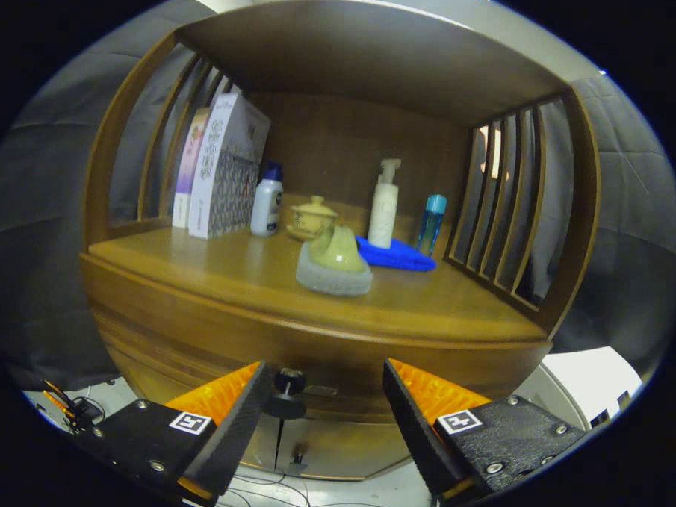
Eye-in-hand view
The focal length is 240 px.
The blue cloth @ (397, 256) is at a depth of 356 millimeters.
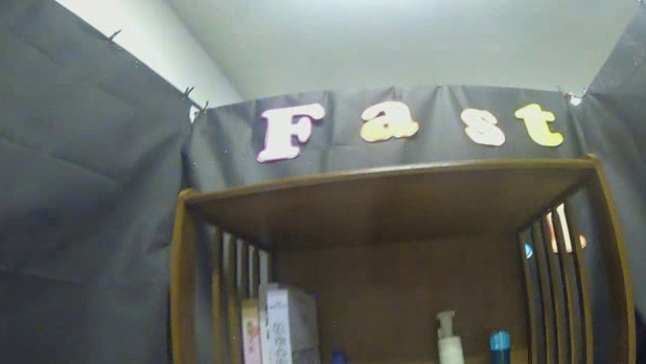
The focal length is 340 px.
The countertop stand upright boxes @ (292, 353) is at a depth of 438 millimeters.
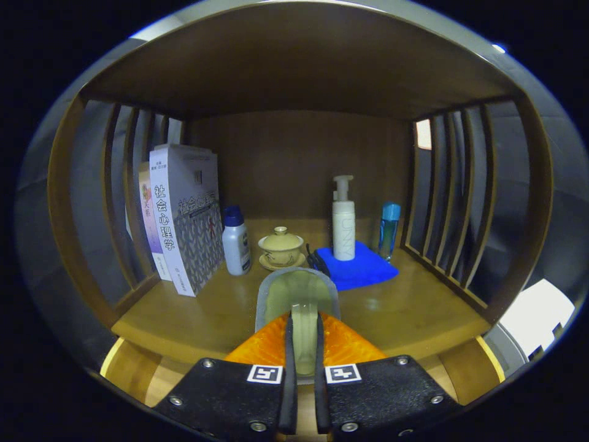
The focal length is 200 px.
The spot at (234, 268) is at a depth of 329 millimeters.
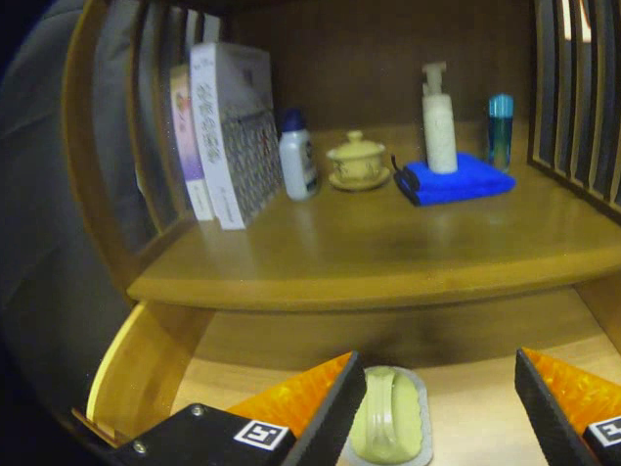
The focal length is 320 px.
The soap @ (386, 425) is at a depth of 199 millimeters.
